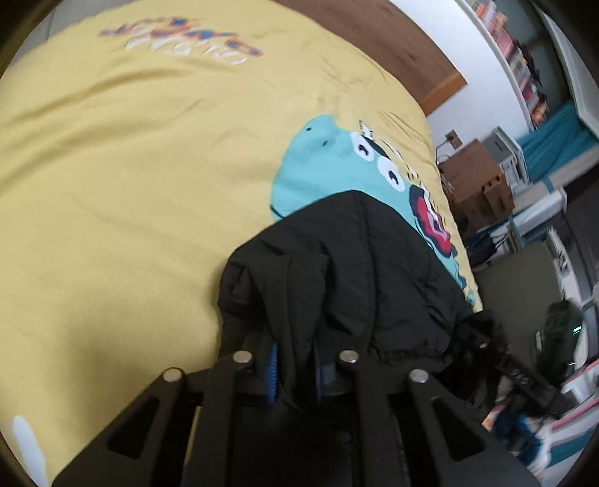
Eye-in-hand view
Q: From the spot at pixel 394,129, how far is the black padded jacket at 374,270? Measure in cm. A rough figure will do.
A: 68 centimeters
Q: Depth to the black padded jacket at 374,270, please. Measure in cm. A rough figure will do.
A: 17 centimeters
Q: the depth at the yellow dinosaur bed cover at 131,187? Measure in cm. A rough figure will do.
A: 13 centimeters
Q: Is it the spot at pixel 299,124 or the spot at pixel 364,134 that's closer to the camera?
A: The spot at pixel 299,124
